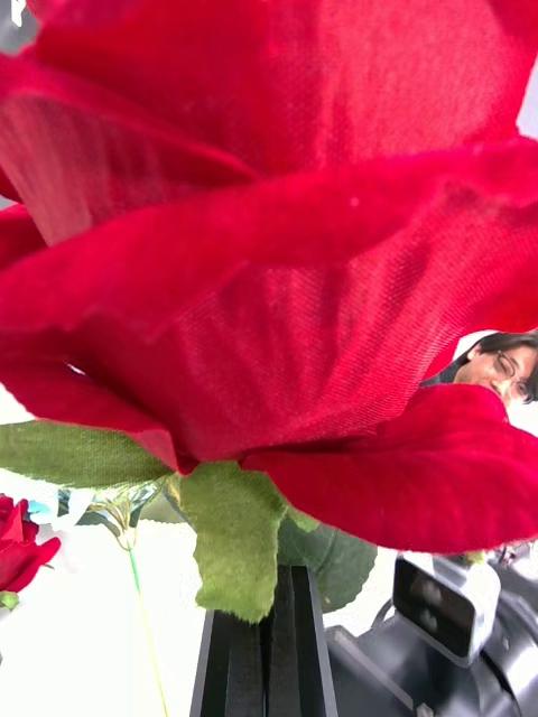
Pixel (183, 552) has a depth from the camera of 18.4 inches.
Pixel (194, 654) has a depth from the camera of 15.8 inches.
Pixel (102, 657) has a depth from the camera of 13.3 inches.
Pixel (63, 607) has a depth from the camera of 13.3 inches.
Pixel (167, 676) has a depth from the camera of 14.5 inches.
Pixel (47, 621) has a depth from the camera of 12.7 inches.
